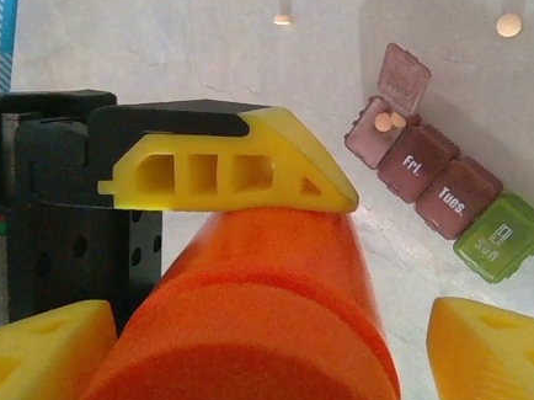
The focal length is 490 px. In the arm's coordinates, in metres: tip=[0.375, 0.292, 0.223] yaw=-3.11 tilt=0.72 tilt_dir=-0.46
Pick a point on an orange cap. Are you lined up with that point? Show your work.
Orange cap: pixel (255, 341)
Going straight down, the gripper lands at: (510, 163)
Offset right in the image ≈ 0.017 m (as if seen from straight overhead; perspective puts the point's pixel left of the landing spot)
Offset up in the image ≈ 0.014 m (as if seen from straight overhead; perspective puts the point's pixel below the landing spot)
Image right, in the arm's axes = (cos(yaw), sin(yaw)) = (cos(-3.11), sin(-3.11)) = (-1.000, -0.032)
Image up, in the arm's axes = (-sin(yaw), cos(yaw)) = (0.032, -1.000)
Move = offset right × image right + offset up × image up = 0.017 × (-1.000, -0.032) + 0.014 × (0.032, -1.000) = (-0.017, -0.015) m
New position = tip + move = (0.375, 0.292) + (-0.017, -0.015) = (0.358, 0.277) m
Distance to move = √((-0.017)² + (-0.015)²) = 0.023 m
Lined up (within 0.02 m)? 0.023 ≥ 0.02, so no
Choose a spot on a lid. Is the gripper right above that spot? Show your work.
Lid: pixel (405, 76)
Going straight down, the gripper lands at: (510, 163)
Offset right in the image ≈ -0.044 m
Offset up in the image ≈ 0.046 m
Image right, in the arm's axes = (cos(yaw), sin(yaw)) = (cos(-3.11), sin(-3.11)) = (-1.000, -0.032)
Image up, in the arm's axes = (-sin(yaw), cos(yaw)) = (0.032, -1.000)
Move = offset right × image right + offset up × image up = -0.044 × (-1.000, -0.032) + 0.046 × (0.032, -1.000) = (0.045, -0.045) m
New position = tip + move = (0.375, 0.292) + (0.045, -0.045) = (0.420, 0.247) m
Distance to move = √(0.045² + (-0.045)²) = 0.064 m
Lined up (within 0.02 m)? 0.064 ≥ 0.02, so no
